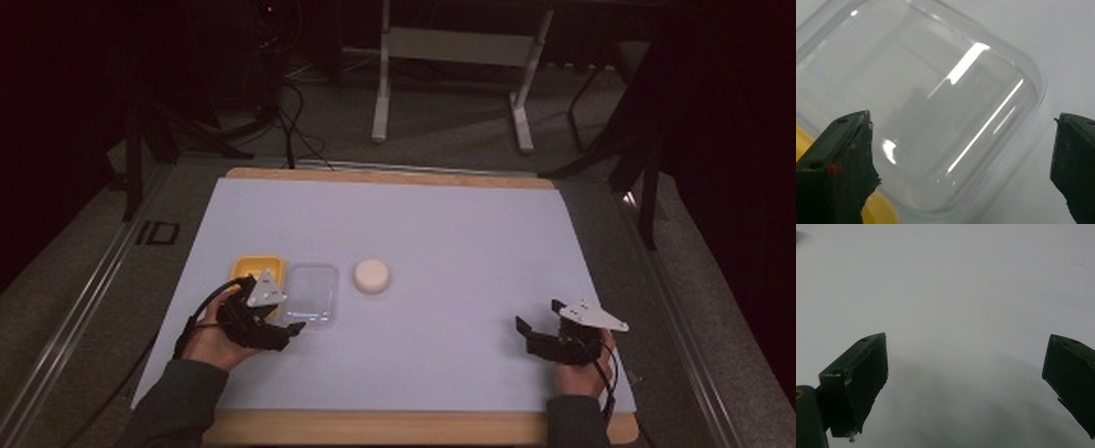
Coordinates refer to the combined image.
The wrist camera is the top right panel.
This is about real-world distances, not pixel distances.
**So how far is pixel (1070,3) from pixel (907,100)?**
~11.2 centimetres

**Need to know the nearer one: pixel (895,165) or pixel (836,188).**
pixel (836,188)

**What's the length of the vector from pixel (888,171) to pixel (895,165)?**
~0.5 centimetres

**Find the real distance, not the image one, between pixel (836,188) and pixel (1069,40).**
~15.7 centimetres

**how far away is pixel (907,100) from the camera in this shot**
~17.5 centimetres

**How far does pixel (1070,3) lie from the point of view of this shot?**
~19.3 centimetres

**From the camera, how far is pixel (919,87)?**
~17.8 centimetres

